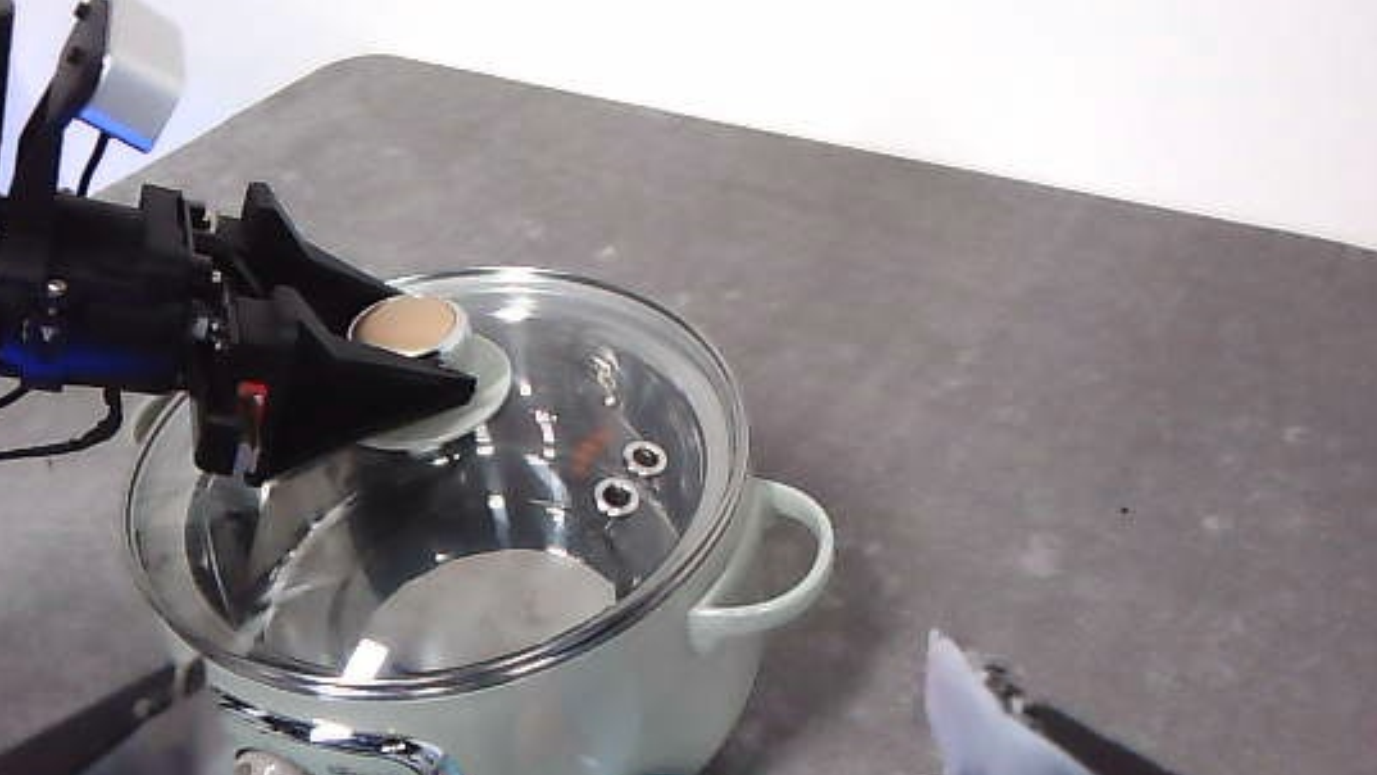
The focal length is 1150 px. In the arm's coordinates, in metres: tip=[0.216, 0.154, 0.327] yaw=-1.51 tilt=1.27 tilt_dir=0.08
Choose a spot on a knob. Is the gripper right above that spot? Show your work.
Knob: at (414, 334)
Where the gripper would land: below the image
Error right in the image ≈ -0.067 m
Error up in the image ≈ 0.260 m
Image right, in the arm's axes = (cos(yaw), sin(yaw)) = (cos(-1.51), sin(-1.51)) = (0.061, -0.998)
Image up, in the arm's axes = (-sin(yaw), cos(yaw)) = (0.998, 0.061)
Move = error right × image right + error up × image up = -0.067 × (0.061, -0.998) + 0.260 × (0.998, 0.061) = (0.255, 0.083) m
New position = tip + move = (0.216, 0.154) + (0.255, 0.083) = (0.471, 0.237) m
Length of the move = √(0.255² + 0.083²) = 0.268 m
Lined up (within 0.02 m)? 0.268 ≥ 0.02, so no
